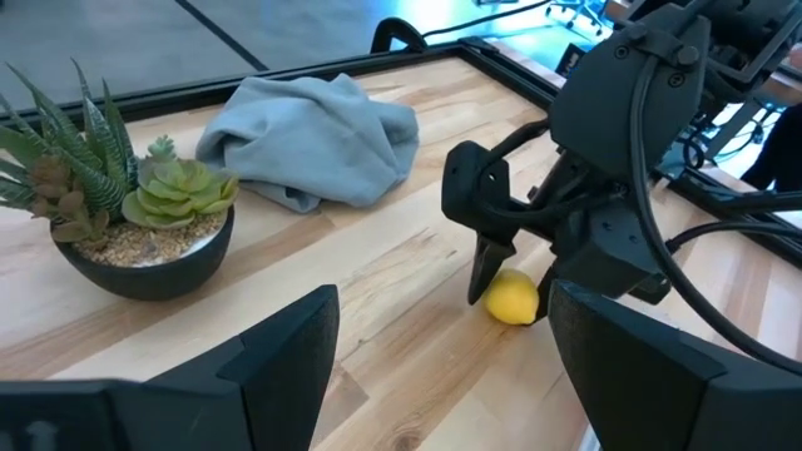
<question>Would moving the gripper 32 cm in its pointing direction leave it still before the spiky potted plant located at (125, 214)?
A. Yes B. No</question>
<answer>B</answer>
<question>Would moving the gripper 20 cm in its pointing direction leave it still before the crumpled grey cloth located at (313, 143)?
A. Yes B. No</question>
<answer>A</answer>
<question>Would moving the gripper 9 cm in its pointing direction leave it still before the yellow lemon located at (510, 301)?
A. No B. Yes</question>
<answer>B</answer>
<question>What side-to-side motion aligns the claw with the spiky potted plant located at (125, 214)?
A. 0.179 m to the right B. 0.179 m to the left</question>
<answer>B</answer>
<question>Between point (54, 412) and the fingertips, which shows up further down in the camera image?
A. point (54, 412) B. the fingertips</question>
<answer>A</answer>
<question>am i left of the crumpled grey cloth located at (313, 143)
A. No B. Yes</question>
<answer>A</answer>
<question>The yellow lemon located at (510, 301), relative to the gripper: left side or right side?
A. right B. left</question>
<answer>A</answer>
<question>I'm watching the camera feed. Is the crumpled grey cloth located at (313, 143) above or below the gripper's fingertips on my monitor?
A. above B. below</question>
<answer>A</answer>
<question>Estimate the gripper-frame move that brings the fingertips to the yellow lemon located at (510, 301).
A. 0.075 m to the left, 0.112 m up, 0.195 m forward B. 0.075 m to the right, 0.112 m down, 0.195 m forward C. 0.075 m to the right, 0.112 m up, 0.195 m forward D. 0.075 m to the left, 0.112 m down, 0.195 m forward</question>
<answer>B</answer>
